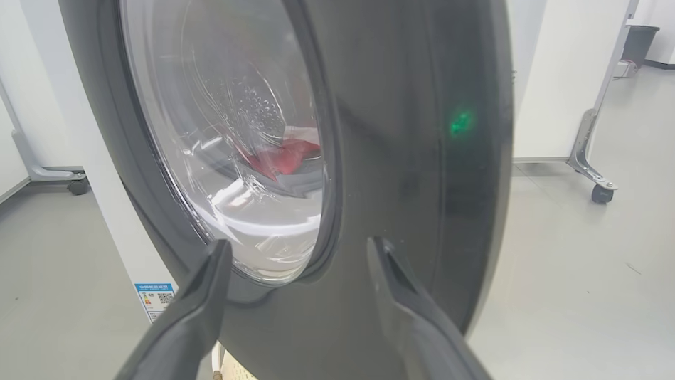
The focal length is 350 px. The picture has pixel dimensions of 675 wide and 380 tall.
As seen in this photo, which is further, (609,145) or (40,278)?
(609,145)

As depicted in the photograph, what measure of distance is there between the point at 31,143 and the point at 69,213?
0.317 metres

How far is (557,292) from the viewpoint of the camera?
76.1 centimetres

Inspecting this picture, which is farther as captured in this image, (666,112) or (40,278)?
(666,112)

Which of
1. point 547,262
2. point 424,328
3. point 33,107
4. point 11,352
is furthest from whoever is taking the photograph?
point 33,107

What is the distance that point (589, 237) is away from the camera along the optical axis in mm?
939

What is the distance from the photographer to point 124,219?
49.6 centimetres

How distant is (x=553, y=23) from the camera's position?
985mm

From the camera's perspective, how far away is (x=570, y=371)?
0.595 meters

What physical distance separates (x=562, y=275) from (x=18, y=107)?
5.280 feet

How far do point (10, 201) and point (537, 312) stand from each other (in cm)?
157.9

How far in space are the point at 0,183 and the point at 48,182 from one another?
0.171 meters

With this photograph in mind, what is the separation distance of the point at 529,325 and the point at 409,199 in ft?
2.290

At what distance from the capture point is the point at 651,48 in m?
2.756

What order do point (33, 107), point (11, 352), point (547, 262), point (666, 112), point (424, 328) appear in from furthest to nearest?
point (666, 112) → point (33, 107) → point (547, 262) → point (11, 352) → point (424, 328)

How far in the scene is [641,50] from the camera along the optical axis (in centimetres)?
268.0

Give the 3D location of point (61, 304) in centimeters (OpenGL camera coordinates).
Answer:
(-60.5, -25.2, -67.7)

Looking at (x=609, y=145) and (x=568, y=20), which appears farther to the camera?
(x=609, y=145)

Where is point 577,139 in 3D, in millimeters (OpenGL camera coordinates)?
(742, 157, -1174)

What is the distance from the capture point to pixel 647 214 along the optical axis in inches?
41.05

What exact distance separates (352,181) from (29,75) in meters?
1.316

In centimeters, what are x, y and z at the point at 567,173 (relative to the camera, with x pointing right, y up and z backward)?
(77.2, 5.2, -126.5)

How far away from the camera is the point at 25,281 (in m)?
0.733
